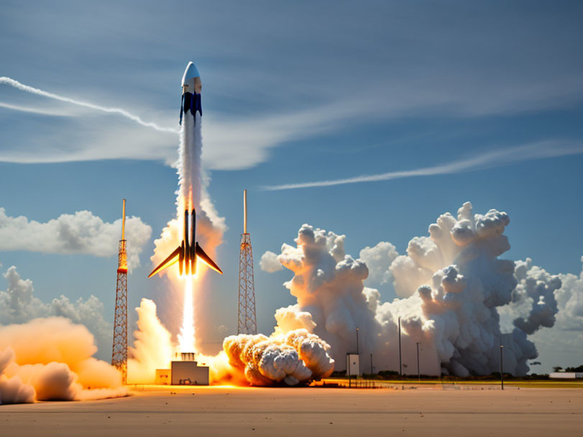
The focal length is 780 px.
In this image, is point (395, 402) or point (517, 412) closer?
point (517, 412)

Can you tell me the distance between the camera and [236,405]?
52134 millimetres

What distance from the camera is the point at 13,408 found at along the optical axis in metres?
47.6

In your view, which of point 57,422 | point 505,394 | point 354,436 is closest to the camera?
point 354,436

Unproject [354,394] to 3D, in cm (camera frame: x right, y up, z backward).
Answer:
(558, -1568, -6943)

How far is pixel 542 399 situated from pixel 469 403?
27.8 feet

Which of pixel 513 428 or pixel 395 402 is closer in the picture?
pixel 513 428

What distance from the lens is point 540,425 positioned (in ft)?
117

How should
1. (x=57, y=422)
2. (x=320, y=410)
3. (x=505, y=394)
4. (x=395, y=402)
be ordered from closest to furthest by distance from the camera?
(x=57, y=422) → (x=320, y=410) → (x=395, y=402) → (x=505, y=394)

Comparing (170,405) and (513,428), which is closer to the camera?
(513,428)

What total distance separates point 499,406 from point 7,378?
33.3 metres

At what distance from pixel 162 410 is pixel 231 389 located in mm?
32818

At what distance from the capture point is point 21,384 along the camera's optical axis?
54.0m

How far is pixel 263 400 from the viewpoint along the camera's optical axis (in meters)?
58.1

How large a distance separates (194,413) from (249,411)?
331cm

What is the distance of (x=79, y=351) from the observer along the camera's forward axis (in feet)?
231

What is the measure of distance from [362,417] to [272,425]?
6621mm

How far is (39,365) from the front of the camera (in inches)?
2375

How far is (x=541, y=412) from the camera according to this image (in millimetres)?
43593

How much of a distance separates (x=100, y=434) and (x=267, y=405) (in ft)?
71.8

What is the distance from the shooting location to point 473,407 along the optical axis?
48880 mm

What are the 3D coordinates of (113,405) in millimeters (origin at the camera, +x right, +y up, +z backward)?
(-11973, -12577, -52497)

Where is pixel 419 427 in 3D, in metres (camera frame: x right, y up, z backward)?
(5.66, -9.24, -34.42)
